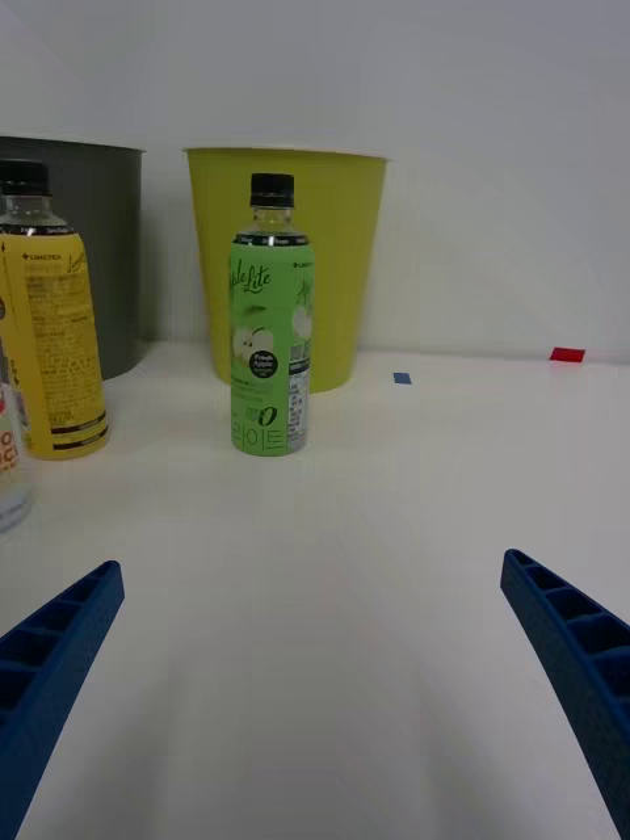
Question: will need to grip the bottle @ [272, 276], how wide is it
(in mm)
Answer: ~58mm

